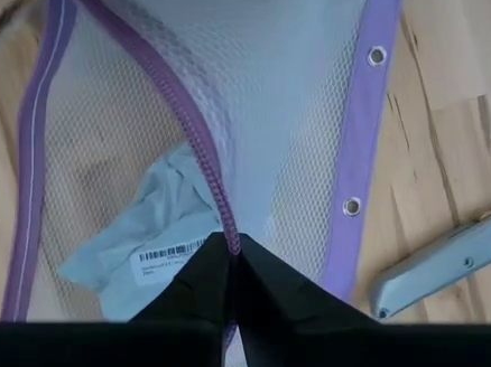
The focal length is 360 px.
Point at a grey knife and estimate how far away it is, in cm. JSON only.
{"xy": [462, 255], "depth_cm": 25.4}
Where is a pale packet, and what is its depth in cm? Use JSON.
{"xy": [148, 250], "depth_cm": 24.2}
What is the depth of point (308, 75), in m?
0.24
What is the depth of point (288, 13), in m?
0.24
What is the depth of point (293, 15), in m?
0.24
